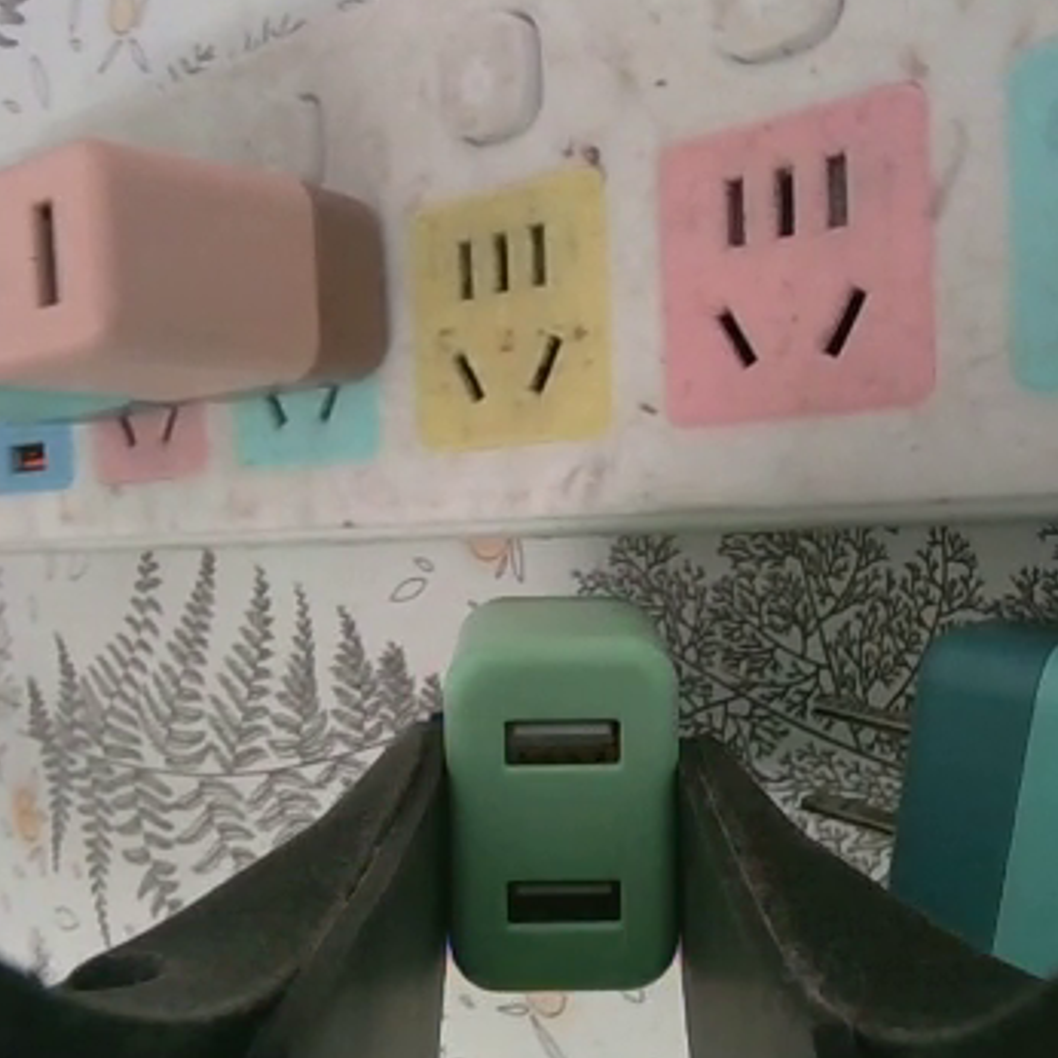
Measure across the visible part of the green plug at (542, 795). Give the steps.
Physical size ≈ 2.2 cm
Opposite edges: (451, 795), (674, 795)
Apparent size = 674 - 451 = 223 px
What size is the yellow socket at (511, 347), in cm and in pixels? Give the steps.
Physical size ≈ 3.4 cm
Opposite edges: (503, 188), (517, 445)
Apparent size = sqrt((517 - 503)^2 + (445 - 188)^2) = 257 px
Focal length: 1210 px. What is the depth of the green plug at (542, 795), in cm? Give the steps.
Depth = focal length * physical size / apparent size = 1210 * 2.2 / 223 = 11.9 cm
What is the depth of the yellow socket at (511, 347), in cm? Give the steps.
Depth = focal length * physical size / apparent size = 1210 * 3.4 / 257 = 16.0 cm
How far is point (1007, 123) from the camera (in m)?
0.12
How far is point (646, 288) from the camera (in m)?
0.15
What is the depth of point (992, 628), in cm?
13.5
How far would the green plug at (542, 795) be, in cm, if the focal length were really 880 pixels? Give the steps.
Depth = focal length * physical size / apparent size = 880 * 2.2 / 223 = 8.7 cm
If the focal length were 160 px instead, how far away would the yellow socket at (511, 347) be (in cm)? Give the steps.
Depth = focal length * physical size / apparent size = 160 * 3.4 / 257 = 2.1 cm
